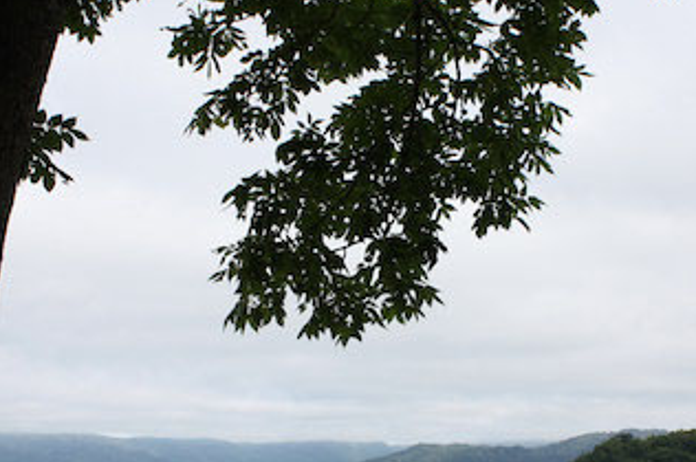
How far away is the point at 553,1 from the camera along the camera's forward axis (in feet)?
28.2

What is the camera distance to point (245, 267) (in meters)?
8.88

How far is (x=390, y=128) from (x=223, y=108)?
5.42ft

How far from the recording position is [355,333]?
905 centimetres

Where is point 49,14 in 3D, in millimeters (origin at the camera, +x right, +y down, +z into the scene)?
(-1618, -1181, 5399)

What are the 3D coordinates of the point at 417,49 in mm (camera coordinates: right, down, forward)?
(670, -1726, 9170)

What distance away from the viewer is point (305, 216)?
9115mm

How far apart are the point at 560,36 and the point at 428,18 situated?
1398 mm

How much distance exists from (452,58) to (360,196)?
1620 millimetres

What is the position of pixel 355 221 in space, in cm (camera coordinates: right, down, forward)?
(8, -9, 915)

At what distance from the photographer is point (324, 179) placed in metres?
9.16

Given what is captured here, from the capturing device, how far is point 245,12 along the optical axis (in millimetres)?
9040

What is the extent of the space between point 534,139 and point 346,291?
7.56ft

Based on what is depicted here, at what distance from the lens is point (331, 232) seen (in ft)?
30.2

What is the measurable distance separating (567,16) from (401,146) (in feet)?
6.53

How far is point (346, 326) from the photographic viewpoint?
908cm

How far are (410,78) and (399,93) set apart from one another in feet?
0.72

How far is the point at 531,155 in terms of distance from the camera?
9210 millimetres
